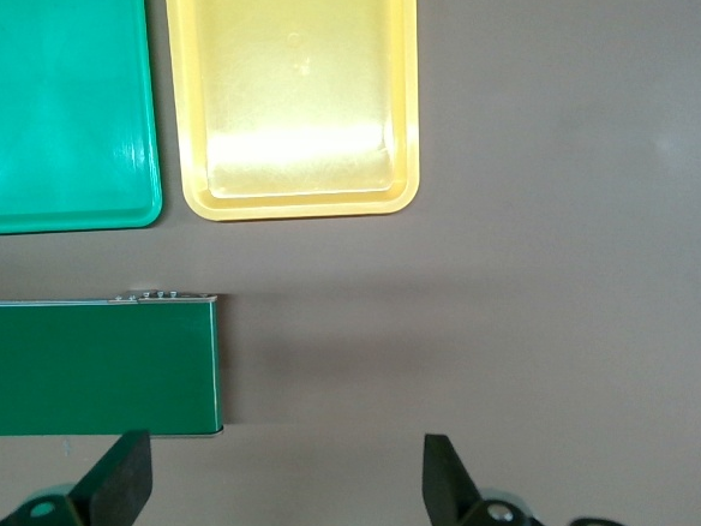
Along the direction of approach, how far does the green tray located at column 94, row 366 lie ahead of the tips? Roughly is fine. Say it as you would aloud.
three hundred thirty-five millimetres

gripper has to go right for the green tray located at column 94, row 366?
nope

